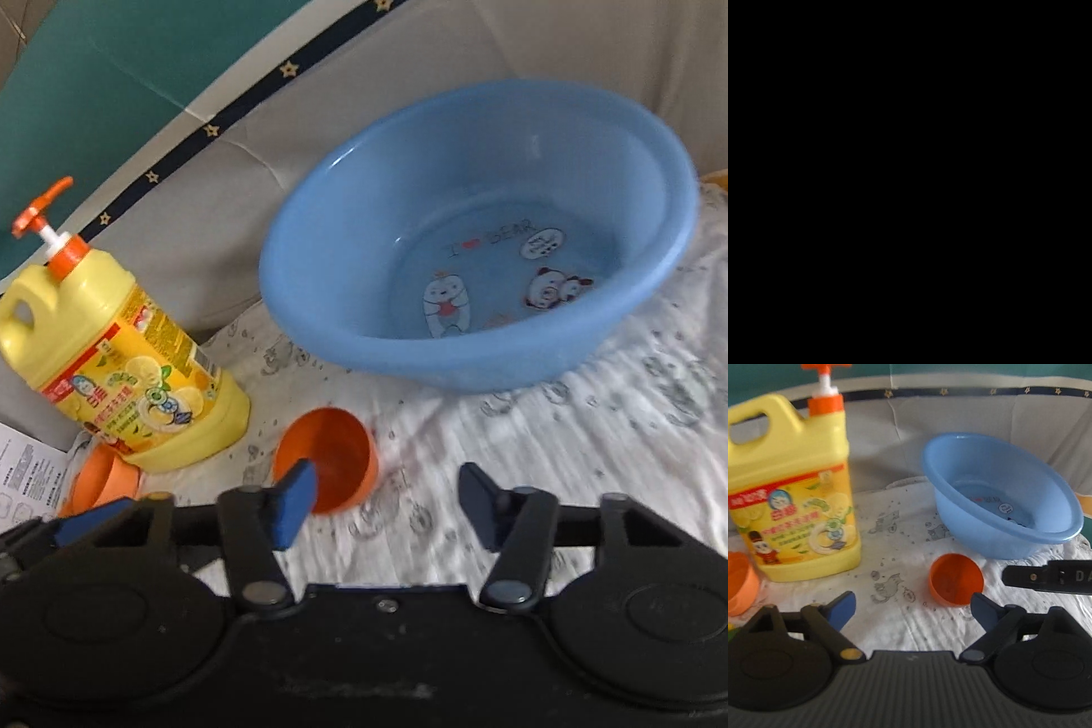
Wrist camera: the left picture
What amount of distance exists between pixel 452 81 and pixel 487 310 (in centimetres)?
20.1

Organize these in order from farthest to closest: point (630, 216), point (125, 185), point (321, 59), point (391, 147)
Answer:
1. point (125, 185)
2. point (391, 147)
3. point (321, 59)
4. point (630, 216)

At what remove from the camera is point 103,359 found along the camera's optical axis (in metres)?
0.26

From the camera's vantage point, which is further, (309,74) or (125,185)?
(125,185)

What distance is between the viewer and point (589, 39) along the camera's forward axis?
0.744 feet

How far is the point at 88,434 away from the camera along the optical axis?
0.51 meters

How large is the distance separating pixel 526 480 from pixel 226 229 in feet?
1.13

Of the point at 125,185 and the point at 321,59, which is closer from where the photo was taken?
the point at 321,59

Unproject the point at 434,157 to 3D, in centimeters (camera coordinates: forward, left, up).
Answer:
(32.2, -5.9, 17.7)

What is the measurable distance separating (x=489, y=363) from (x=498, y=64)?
280mm

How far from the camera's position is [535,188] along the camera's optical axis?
0.31 meters

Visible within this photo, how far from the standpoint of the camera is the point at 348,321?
279 millimetres

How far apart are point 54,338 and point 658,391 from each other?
395 mm

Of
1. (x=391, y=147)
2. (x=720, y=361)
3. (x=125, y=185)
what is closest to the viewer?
(x=720, y=361)

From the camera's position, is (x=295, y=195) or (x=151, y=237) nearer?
(x=295, y=195)

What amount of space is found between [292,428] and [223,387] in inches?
4.34

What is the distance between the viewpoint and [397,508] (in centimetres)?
23.0

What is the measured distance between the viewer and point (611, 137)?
0.691 feet

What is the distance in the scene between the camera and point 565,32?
228 mm

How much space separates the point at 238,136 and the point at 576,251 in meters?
0.30

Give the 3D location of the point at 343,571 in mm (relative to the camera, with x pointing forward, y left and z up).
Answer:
(221, 13, -120)

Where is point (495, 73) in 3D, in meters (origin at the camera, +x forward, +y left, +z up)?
(0.275, -0.106, 0.245)

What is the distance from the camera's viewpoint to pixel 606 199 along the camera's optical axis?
247mm
